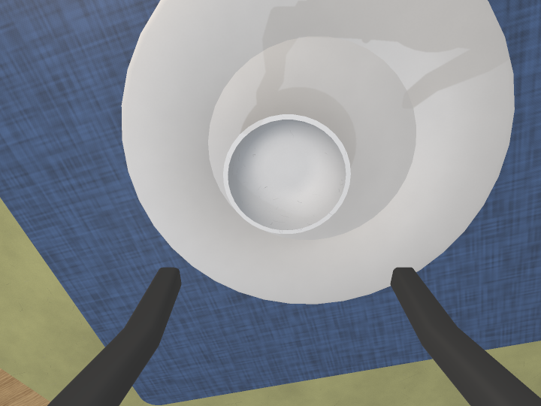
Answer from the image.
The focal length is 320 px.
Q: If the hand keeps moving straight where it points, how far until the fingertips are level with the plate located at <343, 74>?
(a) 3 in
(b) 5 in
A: b
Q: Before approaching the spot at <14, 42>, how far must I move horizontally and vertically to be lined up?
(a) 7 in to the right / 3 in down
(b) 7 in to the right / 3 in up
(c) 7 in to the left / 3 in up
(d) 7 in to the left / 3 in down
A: c
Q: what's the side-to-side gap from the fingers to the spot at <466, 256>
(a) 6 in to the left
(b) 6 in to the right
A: b
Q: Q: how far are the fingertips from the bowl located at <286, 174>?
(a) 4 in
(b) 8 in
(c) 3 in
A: a
